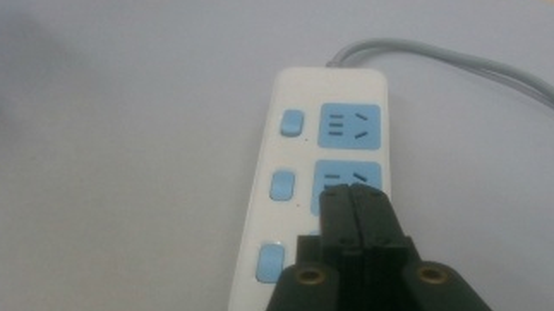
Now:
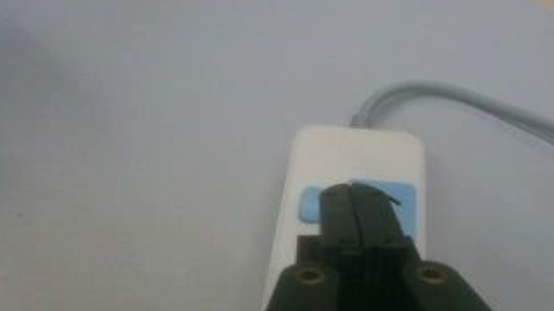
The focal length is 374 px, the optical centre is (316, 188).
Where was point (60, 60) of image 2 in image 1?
[65, 39]
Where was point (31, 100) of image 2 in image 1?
[39, 70]
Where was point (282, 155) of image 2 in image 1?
[266, 102]
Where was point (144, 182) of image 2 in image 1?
[144, 129]
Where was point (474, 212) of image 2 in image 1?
[435, 137]
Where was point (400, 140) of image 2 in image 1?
[366, 74]
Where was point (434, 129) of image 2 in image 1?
[399, 77]
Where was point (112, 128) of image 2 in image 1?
[113, 88]
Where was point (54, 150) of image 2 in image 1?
[61, 108]
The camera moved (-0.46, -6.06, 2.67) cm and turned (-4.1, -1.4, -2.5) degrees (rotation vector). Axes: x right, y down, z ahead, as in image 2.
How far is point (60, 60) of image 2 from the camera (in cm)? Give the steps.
Same point in image 1: (65, 39)
Lens distortion: small
Without the rotation = (65, 39) rotated by (4.1, 1.4, 2.5) degrees = (78, -1)
Disparity in y = -1 - 60 = -61 px
Pixels from centre = -1 - 188 = -189 px
Depth = (focal length * move down - pixels from centre * move ahead) / disparity = (374 * (-6.06) - (-189) * 2.67) / (-61) = (-2266.44 - (-504.63)) / (-61) = -1761.81 / (-61) = 28.9 cm
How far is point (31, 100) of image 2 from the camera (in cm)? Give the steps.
Same point in image 1: (39, 70)
Lens distortion: small
Without the rotation = (39, 70) rotated by (4.1, 1.4, 2.5) degrees = (52, 30)
Disparity in y = 30 - 100 = -70 px
Pixels from centre = 30 - 188 = -158 px
Depth = (focal length * move down - pixels from centre * move ahead) / disparity = (374 * (-6.06) - (-158) * 2.67) / (-70) = (-2266.44 - (-421.86)) / (-70) = -1844.58 / (-70) = 26.4 cm
